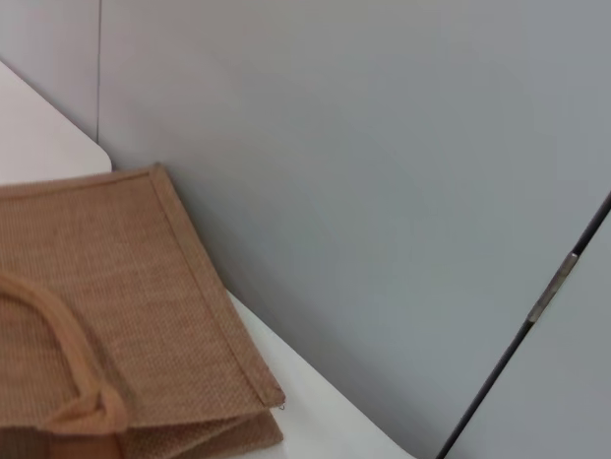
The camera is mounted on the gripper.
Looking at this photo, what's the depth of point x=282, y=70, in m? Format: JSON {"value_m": 0.370}
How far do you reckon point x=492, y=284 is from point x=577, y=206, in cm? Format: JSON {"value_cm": 6.4}
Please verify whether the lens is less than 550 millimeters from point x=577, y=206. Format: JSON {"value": true}
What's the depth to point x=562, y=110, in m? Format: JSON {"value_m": 0.263}
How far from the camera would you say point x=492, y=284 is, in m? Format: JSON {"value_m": 0.317}
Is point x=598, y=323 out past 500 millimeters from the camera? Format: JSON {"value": false}
